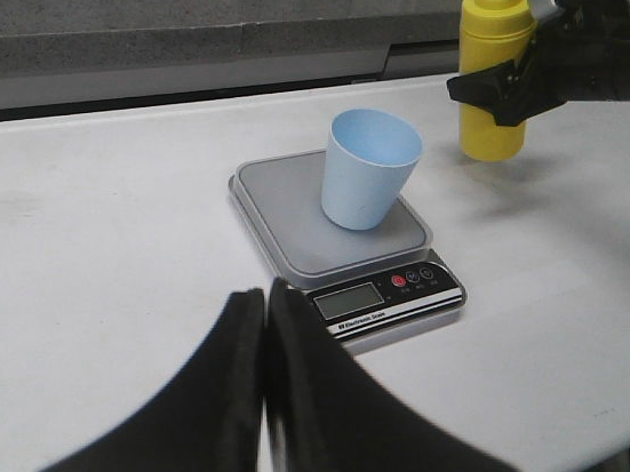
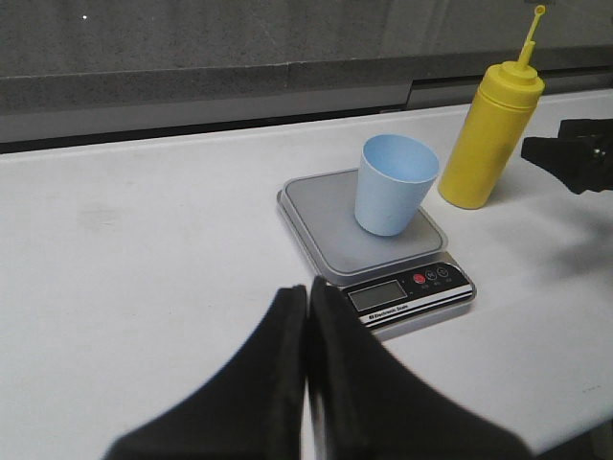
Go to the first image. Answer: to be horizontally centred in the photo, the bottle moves left.
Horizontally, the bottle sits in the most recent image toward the right.
